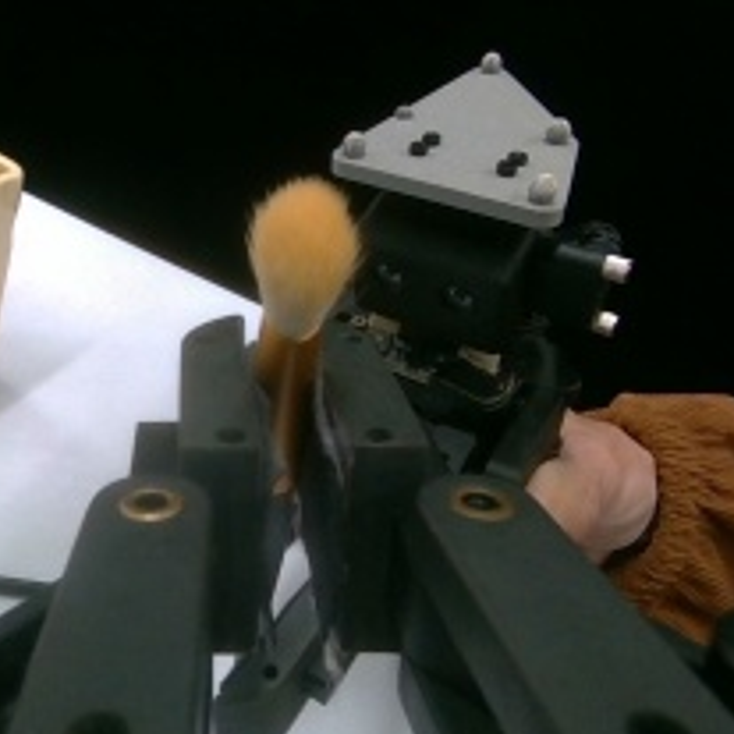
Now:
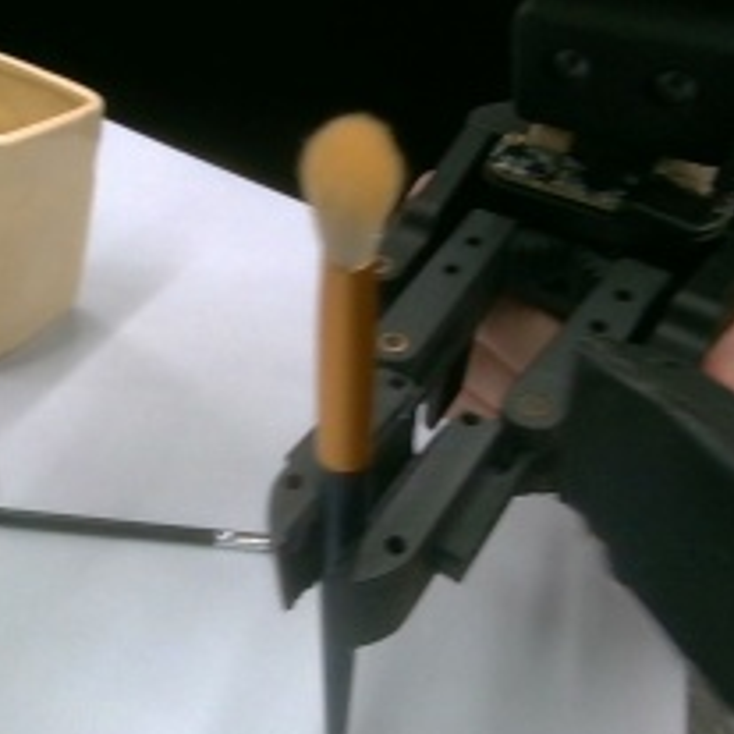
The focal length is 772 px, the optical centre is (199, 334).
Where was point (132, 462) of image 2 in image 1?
[26, 522]
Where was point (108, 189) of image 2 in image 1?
[26, 259]
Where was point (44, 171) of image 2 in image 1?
out of view
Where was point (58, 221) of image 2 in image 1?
out of view
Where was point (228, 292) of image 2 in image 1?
[141, 366]
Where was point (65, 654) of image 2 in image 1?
out of view
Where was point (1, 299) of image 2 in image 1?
out of view
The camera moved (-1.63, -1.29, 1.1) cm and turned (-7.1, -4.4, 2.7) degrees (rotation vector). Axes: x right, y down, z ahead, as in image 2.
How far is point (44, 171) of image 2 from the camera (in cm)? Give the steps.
In image 1: out of view, so can't triangulate
Estimated depth ~ 30.1 cm
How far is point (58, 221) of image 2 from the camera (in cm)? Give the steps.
In image 1: out of view, so can't triangulate
Estimated depth ~ 32.6 cm
